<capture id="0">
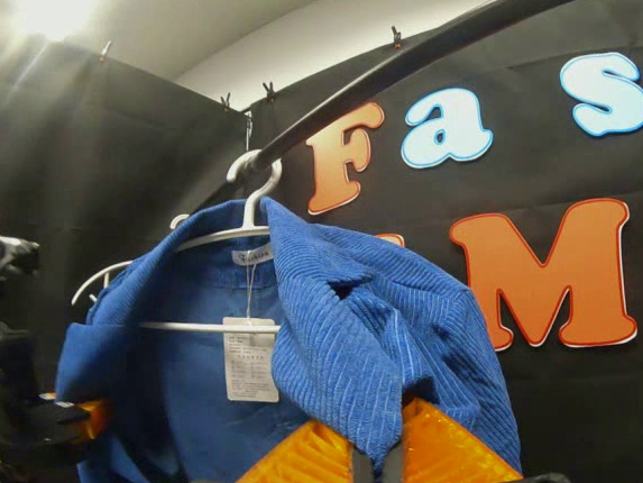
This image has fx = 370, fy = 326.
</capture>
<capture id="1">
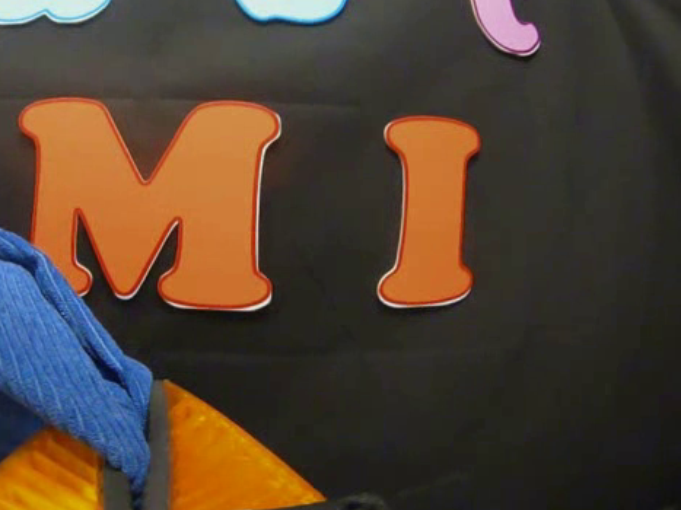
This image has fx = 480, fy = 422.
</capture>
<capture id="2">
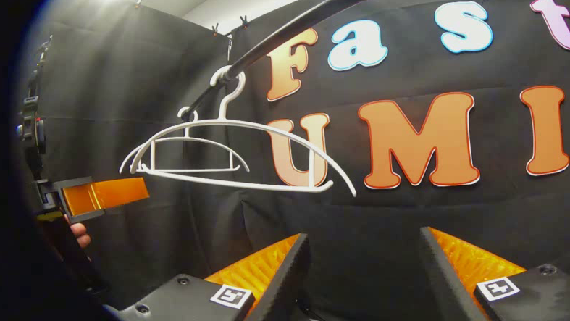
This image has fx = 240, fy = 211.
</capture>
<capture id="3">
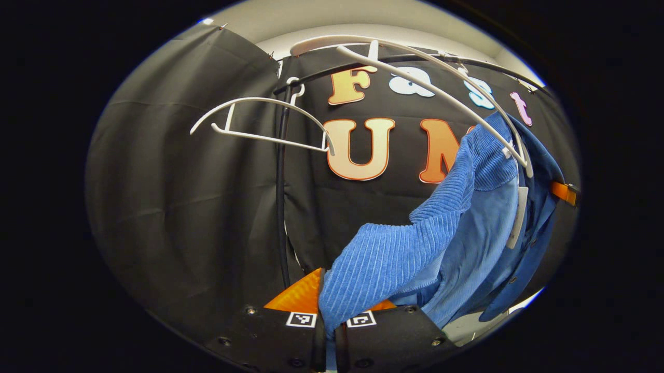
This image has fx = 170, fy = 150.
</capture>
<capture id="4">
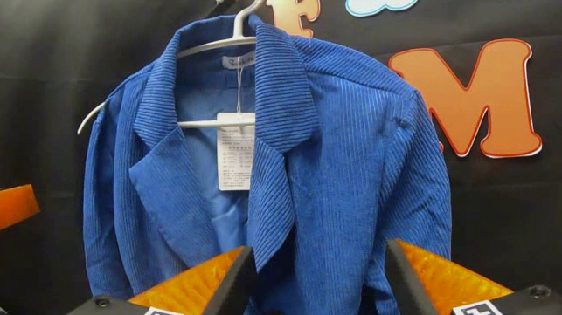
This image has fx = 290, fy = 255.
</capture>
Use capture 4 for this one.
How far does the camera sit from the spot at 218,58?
0.302 meters
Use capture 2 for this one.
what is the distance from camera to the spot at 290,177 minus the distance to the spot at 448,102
0.437 meters
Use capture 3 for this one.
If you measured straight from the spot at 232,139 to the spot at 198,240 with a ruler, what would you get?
0.480 meters
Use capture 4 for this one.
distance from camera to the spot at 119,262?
0.299 meters
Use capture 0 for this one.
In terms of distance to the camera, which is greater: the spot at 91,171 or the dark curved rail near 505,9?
the spot at 91,171
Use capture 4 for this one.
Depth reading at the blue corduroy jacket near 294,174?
0.247 meters
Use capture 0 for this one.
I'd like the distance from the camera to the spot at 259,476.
0.080 meters
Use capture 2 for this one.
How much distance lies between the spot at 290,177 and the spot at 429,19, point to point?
0.928 meters
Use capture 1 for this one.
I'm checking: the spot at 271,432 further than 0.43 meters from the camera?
yes
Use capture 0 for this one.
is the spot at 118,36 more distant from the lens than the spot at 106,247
yes
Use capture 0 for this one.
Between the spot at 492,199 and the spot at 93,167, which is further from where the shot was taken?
the spot at 93,167
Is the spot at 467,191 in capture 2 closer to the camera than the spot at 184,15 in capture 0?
yes
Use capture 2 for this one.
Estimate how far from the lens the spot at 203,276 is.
0.948 meters
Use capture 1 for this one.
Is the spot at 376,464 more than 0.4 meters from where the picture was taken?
yes
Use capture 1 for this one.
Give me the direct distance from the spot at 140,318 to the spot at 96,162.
0.260 meters
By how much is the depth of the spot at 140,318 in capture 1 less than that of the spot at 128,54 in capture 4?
0.321 meters
